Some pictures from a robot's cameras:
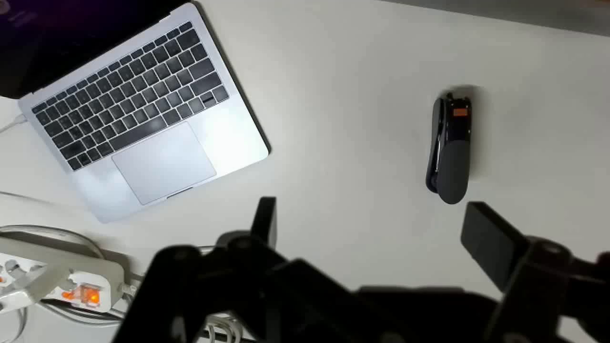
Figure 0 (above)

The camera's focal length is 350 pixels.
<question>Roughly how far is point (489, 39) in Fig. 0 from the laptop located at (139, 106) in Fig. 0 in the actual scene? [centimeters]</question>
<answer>46.1</answer>
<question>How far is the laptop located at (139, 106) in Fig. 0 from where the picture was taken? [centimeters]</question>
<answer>48.4</answer>
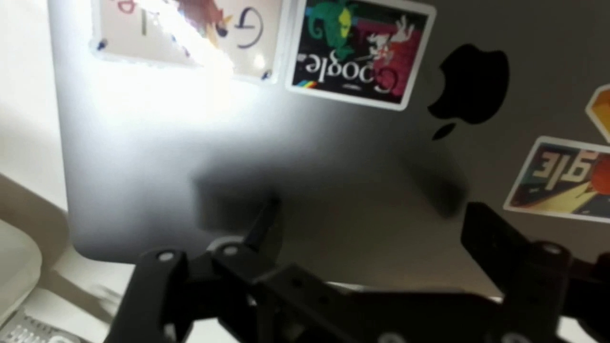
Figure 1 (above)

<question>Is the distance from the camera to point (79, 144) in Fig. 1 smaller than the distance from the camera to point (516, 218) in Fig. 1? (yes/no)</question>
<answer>Yes</answer>
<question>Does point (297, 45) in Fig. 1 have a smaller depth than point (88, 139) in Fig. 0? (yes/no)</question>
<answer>Yes</answer>
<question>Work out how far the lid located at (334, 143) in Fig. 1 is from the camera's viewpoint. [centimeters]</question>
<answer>15.0</answer>
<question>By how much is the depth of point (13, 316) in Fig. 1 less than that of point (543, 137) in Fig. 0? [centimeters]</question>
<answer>28.0</answer>
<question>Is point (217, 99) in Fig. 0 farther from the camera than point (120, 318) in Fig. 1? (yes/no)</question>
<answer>Yes</answer>
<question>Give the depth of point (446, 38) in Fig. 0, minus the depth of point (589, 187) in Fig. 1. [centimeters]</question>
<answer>25.4</answer>
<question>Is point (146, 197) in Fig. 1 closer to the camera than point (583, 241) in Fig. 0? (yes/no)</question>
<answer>Yes</answer>
